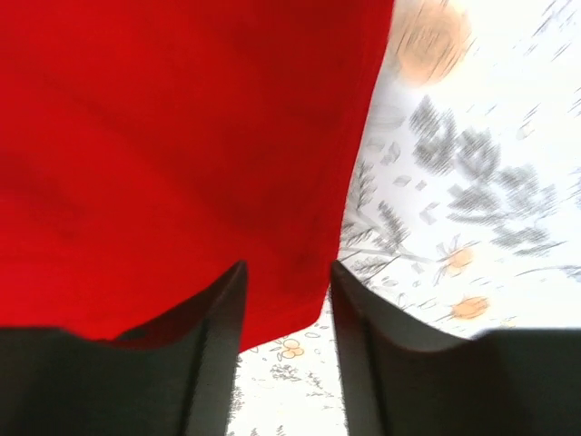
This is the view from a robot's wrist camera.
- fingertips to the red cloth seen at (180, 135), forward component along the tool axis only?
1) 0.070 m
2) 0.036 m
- 2
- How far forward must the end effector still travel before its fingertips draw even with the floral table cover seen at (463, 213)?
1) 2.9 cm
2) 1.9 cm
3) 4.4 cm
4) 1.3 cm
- 1
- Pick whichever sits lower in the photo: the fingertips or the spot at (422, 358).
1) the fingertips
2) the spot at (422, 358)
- 2
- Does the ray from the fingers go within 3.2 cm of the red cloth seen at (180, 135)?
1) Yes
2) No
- 2
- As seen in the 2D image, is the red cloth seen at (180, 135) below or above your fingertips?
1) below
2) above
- 2
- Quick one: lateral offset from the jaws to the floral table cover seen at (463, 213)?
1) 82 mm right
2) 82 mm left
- 1
